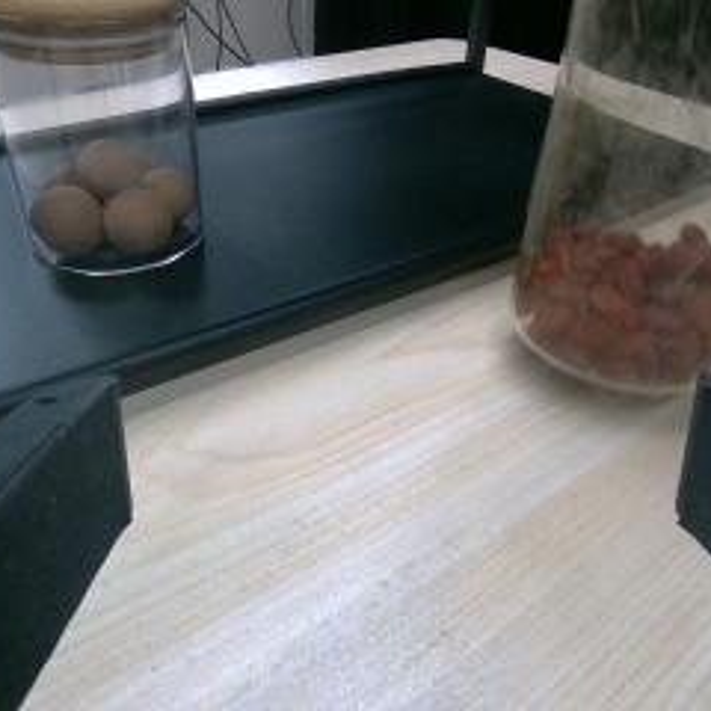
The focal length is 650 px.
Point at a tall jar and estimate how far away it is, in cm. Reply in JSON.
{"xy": [87, 66], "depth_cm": 18.3}
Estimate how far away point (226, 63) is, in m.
1.635
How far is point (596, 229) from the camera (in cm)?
15.9
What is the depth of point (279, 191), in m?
0.284
